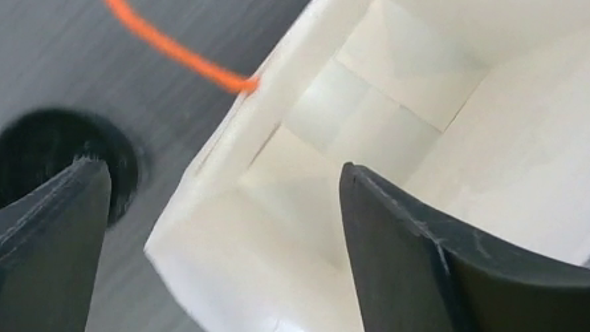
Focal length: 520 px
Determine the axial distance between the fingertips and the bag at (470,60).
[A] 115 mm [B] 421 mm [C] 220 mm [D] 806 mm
[C] 220 mm
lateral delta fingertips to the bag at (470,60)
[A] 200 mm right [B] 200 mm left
[A] 200 mm right
